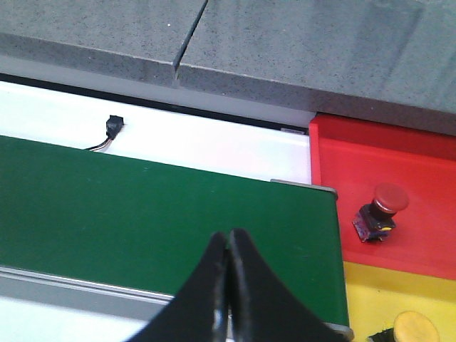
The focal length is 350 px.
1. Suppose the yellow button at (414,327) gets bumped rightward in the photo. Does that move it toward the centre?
No.
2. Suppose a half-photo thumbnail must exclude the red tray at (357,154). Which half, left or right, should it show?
Left.
